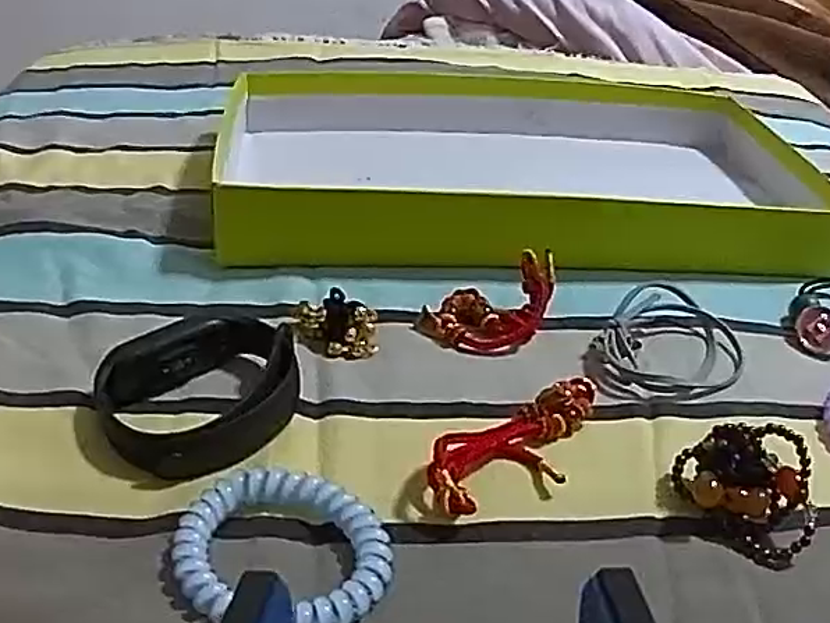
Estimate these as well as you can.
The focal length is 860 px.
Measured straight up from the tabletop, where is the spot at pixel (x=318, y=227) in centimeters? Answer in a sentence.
Its height is 1.7 centimeters.

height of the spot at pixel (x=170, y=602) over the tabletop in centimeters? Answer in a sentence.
Its height is 0.0 centimeters.

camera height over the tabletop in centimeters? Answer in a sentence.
The camera is at 16.6 centimeters.

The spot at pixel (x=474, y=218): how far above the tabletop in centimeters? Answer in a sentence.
Its height is 2.1 centimeters.

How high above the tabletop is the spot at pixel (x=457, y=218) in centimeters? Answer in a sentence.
It's 2.1 centimeters up.

